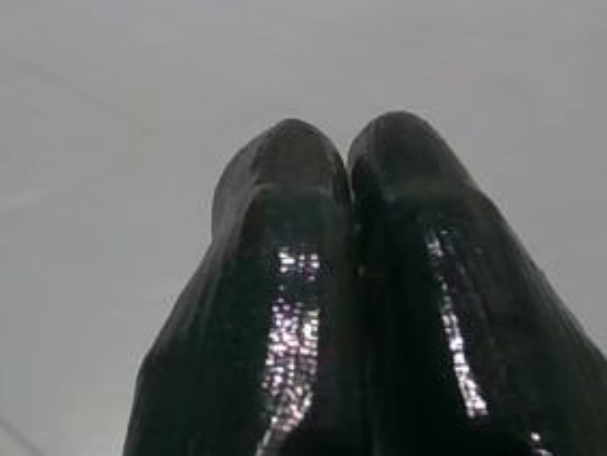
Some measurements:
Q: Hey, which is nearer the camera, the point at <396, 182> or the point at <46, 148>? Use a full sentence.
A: Comparing the point at <396, 182> and the point at <46, 148>, the smaller distance from the camera belongs to the point at <396, 182>.
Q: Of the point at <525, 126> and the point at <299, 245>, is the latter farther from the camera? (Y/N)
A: N
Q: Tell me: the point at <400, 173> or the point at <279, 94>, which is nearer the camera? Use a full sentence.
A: Comparing the point at <400, 173> with the point at <279, 94>, the nearer to the camera is the point at <400, 173>.
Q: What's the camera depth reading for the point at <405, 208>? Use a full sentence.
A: The z-distance from the camera to the point at <405, 208> is 7.5 cm.
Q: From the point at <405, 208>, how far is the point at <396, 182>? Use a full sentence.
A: The point at <405, 208> and the point at <396, 182> sit about 0.6 cm from each other.
